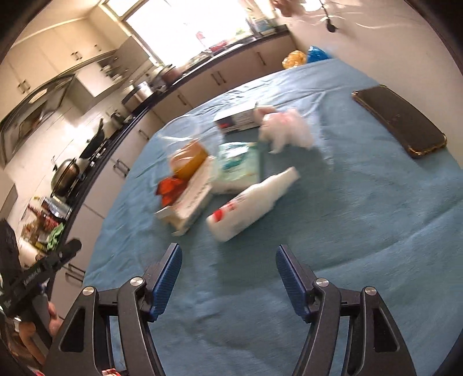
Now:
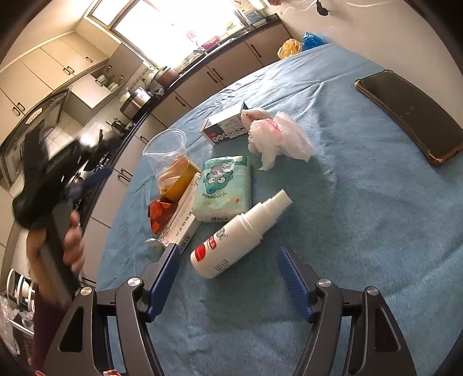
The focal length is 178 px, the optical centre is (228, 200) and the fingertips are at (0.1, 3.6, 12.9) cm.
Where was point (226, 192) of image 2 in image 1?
[241, 168]
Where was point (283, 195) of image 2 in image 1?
[292, 171]
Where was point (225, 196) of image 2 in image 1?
[240, 171]
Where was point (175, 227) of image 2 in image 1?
[186, 200]
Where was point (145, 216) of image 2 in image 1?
[150, 196]
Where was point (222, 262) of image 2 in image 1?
[239, 223]
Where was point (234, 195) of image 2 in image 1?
[249, 170]
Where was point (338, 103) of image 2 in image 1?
[338, 108]
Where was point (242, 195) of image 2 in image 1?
[255, 171]
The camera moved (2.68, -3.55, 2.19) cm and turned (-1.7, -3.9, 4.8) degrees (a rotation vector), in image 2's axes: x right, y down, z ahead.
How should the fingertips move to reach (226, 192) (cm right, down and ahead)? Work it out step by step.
In image 1: (241, 168)
Lens distortion: small
Without the rotation = (241, 168) rotated by (1.7, 3.9, -4.8) degrees = (250, 161)
Parallax in y = 161 − 192 = -31 px
Pixels from centre = 161 − 200 = -39 px
Depth = (focal length × move down − pixels from centre × move ahead) / parallax = (178 × (-3.55) − (-39) × 2.19) / (-31) = (-631.9 − (-85.41)) / (-31) = -546.49 / (-31) = 17.6 cm
Right of the camera = (x − centre x) × depth / focal length = (226 − 228) × 17.6 / 178 = -0.2 cm
Down from the camera = (y − centre y) × depth / focal length = (192 − 200) × 17.6 / 178 = -0.8 cm
From the fingertips = (right, down, depth) − fingertips = (-0.2, -0.8, 17.6) − (0.1, 3.6, 12.9) = (-0.3, -4.4, 4.7) cm
Between the fingers? no
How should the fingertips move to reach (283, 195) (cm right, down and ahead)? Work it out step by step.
In image 1: (292, 171)
Lens distortion: too large to triangulate
Depth by eye ≈ 13.8 cm
Right of the camera ≈ 4.4 cm
Down from the camera ≈ -0.3 cm
From the fingertips = (right, down, depth) − fingertips = (4.4, -0.3, 13.8) − (0.1, 3.6, 12.9) = (4.3, -3.9, 0.9) cm
Between the fingers? no
